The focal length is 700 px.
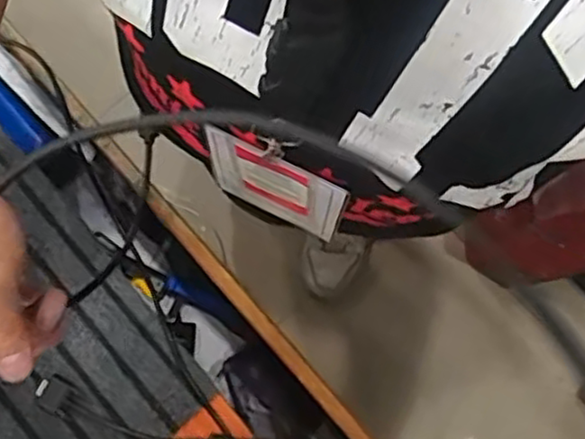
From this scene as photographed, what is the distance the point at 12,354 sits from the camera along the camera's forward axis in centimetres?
40.7

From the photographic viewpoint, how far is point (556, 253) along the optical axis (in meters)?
1.30

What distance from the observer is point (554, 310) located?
1578 millimetres

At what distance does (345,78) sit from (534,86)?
8.7 centimetres

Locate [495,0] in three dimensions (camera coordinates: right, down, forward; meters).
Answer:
(0.072, -0.078, 0.246)

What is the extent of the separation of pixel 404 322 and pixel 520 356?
0.25 metres

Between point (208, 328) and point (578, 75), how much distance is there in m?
0.67

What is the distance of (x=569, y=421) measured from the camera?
58.75 inches

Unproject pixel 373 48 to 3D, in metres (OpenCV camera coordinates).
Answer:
(0.034, -0.073, 0.292)

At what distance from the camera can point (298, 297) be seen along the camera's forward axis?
1.48 m

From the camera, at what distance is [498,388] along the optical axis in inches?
58.30

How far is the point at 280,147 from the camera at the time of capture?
394mm

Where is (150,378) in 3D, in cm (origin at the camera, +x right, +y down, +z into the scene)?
(-14.3, 15.7, 70.4)

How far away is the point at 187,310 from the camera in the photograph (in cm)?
86.3

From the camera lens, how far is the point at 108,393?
2.266ft

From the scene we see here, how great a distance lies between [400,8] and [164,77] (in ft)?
0.62

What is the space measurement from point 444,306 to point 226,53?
1.25 meters

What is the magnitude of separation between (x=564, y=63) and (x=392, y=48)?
0.223 feet
